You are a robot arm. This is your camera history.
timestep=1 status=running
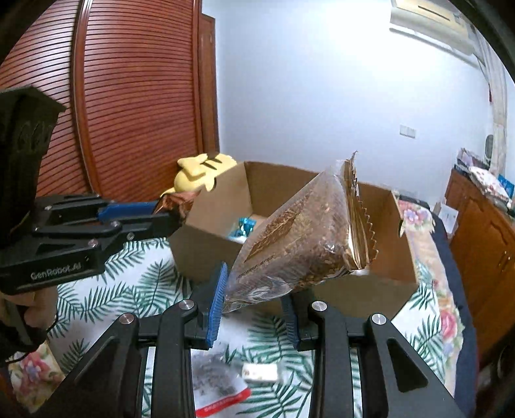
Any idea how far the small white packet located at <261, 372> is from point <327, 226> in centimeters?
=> 19.8 centimeters
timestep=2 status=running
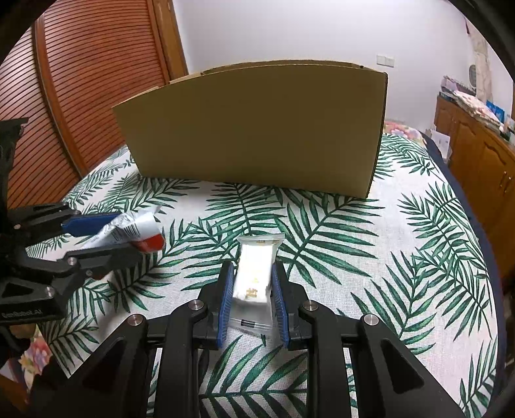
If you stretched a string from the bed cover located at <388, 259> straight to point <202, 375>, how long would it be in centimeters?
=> 15.5 centimeters
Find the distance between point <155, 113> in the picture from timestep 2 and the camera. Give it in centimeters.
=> 18.2 centimeters
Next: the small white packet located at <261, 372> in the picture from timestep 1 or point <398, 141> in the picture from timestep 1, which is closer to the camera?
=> the small white packet located at <261, 372> in the picture from timestep 1
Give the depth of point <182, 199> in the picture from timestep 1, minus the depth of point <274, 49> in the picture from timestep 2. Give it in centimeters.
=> -125.5 centimeters
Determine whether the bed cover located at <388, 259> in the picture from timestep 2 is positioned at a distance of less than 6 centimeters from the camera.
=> no
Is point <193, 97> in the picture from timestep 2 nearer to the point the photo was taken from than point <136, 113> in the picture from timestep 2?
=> yes
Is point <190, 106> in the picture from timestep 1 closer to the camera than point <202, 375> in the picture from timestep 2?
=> no
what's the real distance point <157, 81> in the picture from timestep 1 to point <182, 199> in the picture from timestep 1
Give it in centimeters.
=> 94.7 centimeters
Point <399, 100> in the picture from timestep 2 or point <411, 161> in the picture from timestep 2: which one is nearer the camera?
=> point <411, 161> in the picture from timestep 2
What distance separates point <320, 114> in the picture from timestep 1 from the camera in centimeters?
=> 165.7 centimeters
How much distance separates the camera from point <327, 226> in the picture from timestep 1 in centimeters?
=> 6.3 centimeters
